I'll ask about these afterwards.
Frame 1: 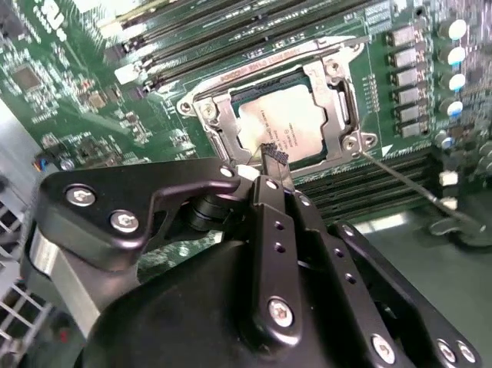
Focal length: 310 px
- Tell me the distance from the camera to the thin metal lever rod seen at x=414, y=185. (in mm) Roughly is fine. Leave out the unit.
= 192
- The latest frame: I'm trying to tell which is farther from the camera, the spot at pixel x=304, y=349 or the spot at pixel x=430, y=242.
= spot at pixel x=430, y=242
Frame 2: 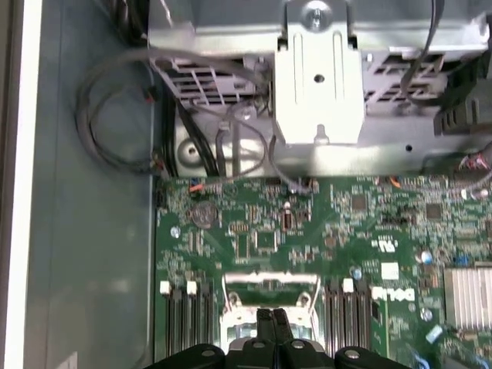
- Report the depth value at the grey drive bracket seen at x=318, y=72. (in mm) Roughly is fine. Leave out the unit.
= 169
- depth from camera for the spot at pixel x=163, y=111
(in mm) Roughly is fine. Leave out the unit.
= 260
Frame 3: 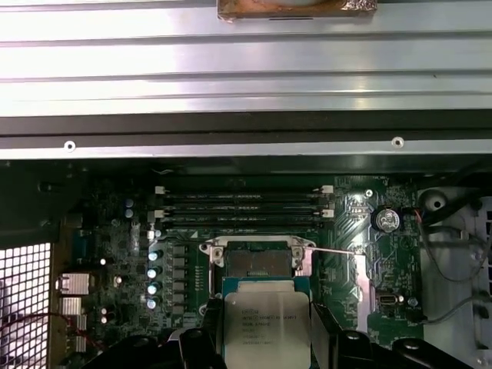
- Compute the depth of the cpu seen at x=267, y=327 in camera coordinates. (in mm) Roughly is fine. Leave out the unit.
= 149
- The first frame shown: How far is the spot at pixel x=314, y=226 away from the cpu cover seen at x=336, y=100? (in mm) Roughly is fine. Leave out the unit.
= 80
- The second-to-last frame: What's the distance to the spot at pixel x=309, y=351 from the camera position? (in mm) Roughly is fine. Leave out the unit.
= 104
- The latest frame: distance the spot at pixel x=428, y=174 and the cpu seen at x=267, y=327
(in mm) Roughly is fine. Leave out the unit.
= 206
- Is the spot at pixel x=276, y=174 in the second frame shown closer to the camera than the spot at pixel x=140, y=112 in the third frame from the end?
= No.
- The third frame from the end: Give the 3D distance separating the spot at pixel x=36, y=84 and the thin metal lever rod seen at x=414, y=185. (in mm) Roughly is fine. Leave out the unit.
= 229
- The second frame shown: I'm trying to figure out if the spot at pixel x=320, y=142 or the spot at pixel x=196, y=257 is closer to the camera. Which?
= spot at pixel x=320, y=142
